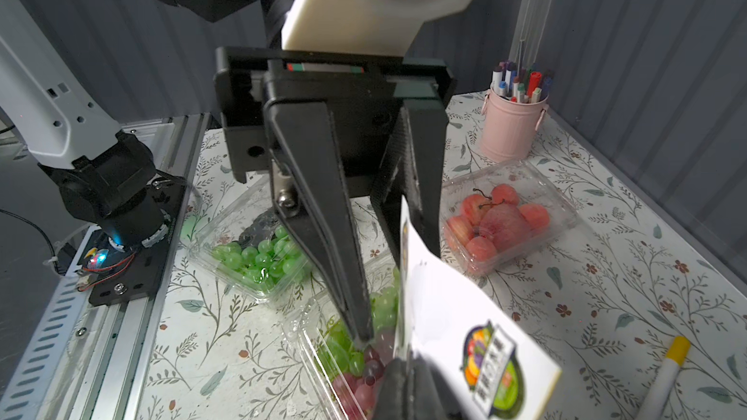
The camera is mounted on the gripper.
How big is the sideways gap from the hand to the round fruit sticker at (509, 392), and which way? 21 millimeters right
